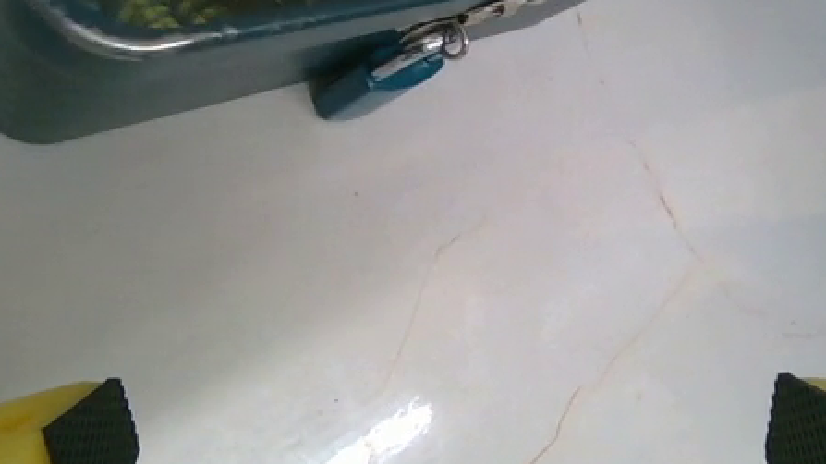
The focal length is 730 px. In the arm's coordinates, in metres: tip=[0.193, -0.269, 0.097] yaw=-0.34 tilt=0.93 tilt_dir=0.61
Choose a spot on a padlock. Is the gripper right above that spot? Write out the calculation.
Padlock: at (379, 71)
Spot straight below the gripper: (214, 390)
Gap right in the picture ≈ 0.021 m
Gap up in the picture ≈ 0.068 m
Picture right, in the arm's axes = (cos(yaw), sin(yaw)) = (cos(-0.34), sin(-0.34)) = (0.943, -0.333)
Picture up, in the arm's axes = (-sin(yaw), cos(yaw)) = (0.333, 0.943)
Move = gap right × picture right + gap up × picture up = 0.021 × (0.943, -0.333) + 0.068 × (0.333, 0.943) = (0.042, 0.057) m
Target = tip + move = (0.193, -0.269) + (0.042, 0.057) = (0.235, -0.212) m
Length of the move = √(0.042² + 0.057²) = 0.071 m
Lined up (within 0.02 m)? 0.071 ≥ 0.02, so no
